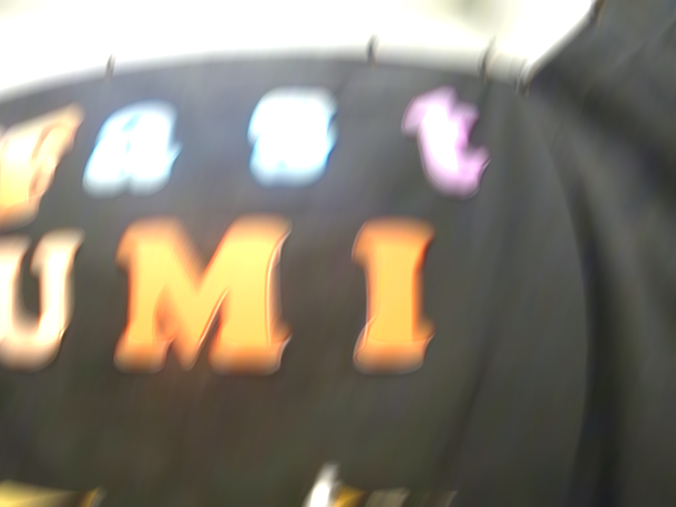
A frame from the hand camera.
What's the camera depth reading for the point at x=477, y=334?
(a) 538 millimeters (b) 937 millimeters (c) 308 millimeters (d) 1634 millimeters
(b) 937 millimeters

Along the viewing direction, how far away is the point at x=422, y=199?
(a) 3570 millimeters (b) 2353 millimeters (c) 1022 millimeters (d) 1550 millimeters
(c) 1022 millimeters

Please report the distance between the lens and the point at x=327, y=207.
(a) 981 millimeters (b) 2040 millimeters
(a) 981 millimeters

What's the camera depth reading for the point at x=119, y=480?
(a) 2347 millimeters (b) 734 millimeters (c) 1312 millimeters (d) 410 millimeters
(b) 734 millimeters

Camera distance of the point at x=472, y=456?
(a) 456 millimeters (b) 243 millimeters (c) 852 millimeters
(c) 852 millimeters

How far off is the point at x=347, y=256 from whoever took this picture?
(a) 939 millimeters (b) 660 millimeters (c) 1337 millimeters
(a) 939 millimeters

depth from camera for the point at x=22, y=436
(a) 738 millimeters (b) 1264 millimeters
(a) 738 millimeters

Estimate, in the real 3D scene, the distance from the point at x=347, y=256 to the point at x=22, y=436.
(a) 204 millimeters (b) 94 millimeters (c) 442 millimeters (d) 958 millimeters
(d) 958 millimeters

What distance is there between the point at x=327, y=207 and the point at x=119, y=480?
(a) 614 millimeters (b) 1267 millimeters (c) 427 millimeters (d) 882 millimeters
(d) 882 millimeters

